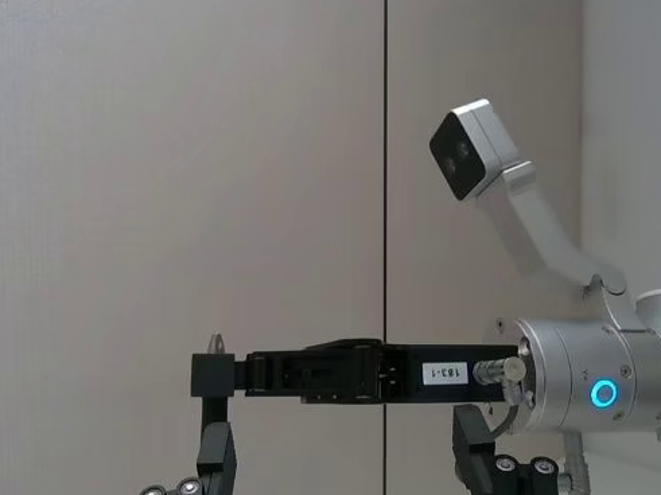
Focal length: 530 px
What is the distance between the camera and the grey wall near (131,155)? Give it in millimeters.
304
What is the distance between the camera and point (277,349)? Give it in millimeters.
374
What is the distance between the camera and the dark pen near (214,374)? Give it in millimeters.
196
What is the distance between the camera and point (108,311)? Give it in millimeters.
294
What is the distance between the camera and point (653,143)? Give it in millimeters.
644
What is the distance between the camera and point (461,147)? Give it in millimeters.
284
